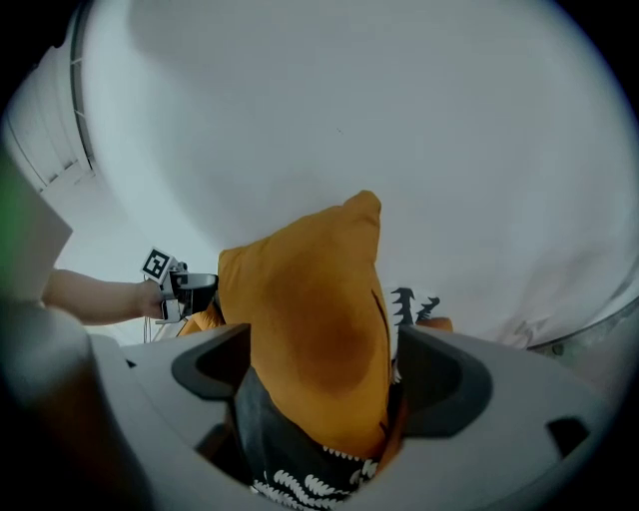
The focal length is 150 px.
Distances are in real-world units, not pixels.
Q1. How far would I have to move to get from the point at 447,190 to the point at 226,330 in a straight line?
A1. 8.4 inches

Q2. distance camera the point at 203,325
A2. 26.9 inches

Q3. Quick one: depth of the point at 226,330?
A3. 3.3 inches

Q4. If you measured straight from the point at 391,234 to the point at 271,218 with a ruler, what would you get?
A4. 6.6 inches

Q5. Checking: how far is the point at 407,223 from my camera right now?
A5. 5.9 inches

Q6. The point at 438,245 vs the point at 447,190: how much deeper into the scene is the first?
A6. 1.6 inches

